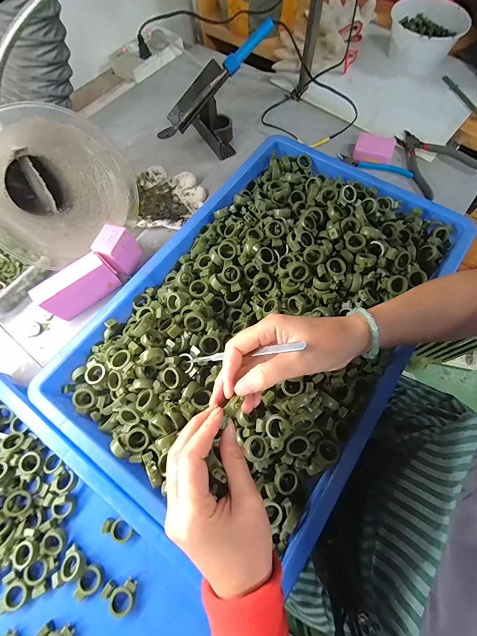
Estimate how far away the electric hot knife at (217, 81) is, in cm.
54.8
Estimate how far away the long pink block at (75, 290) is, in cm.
45.4
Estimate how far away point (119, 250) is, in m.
0.455
